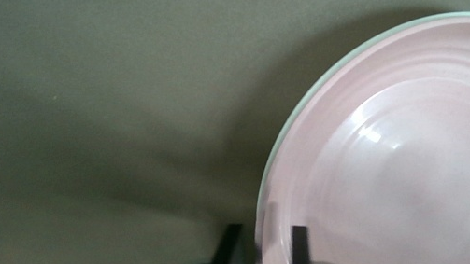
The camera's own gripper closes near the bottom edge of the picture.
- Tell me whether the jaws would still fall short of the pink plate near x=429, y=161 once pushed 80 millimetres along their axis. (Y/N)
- N.
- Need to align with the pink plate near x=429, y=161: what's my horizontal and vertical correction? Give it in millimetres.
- 85 millimetres right, then 39 millimetres up.
